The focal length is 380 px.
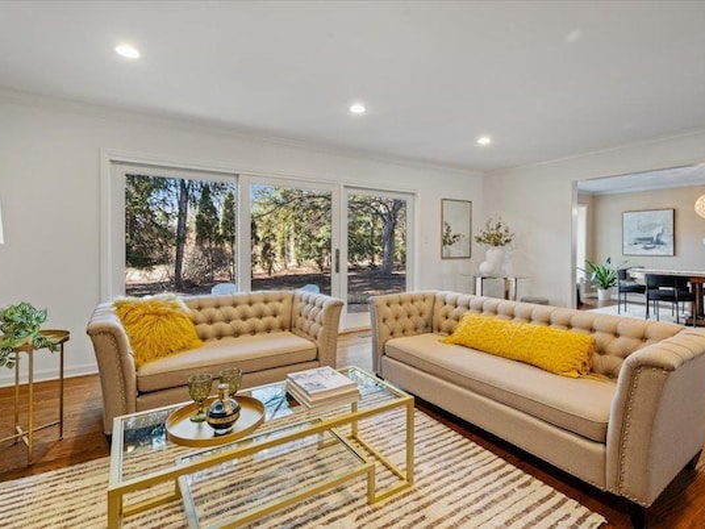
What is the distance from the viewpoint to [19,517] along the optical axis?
1.68 meters

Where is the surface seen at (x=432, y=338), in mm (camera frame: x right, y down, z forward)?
(629, 585, 2993)

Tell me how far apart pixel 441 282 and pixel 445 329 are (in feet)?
9.02

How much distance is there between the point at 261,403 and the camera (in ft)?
6.09

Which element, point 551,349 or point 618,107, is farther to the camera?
point 618,107

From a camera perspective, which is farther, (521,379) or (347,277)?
(347,277)

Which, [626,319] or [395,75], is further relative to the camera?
[395,75]

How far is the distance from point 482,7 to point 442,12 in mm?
202

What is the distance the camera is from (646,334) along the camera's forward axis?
6.72 feet

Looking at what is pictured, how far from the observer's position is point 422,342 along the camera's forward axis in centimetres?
288

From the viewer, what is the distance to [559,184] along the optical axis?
5.29m

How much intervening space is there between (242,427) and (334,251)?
3347mm

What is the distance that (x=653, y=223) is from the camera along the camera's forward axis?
7.48m

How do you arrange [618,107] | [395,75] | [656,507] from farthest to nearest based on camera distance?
[618,107], [395,75], [656,507]

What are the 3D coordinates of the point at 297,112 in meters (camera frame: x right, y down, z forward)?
(-0.50, -1.41, 3.56)

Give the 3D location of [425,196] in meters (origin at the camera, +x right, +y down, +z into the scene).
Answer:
(1.09, -1.00, 5.64)

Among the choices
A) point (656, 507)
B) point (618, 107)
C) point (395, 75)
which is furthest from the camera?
point (618, 107)

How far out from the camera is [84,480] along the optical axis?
194 cm

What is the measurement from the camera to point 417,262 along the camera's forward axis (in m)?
5.56

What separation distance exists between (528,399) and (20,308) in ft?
9.02

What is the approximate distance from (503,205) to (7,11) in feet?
19.2

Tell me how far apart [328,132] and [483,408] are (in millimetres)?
3166

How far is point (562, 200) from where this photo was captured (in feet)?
17.3
